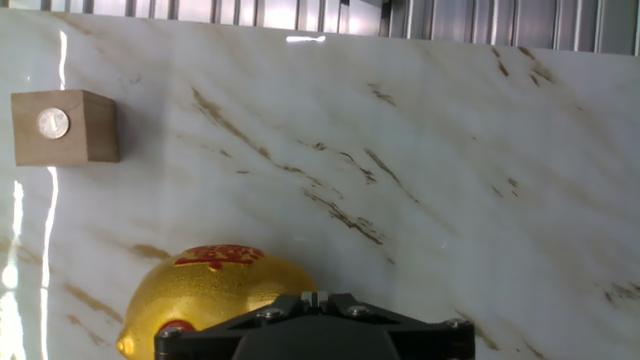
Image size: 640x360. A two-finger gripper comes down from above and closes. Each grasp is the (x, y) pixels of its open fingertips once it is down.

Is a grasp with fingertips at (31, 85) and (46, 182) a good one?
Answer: Yes

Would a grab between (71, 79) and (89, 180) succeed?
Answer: Yes

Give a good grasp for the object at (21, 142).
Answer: [[64, 81], [70, 182]]

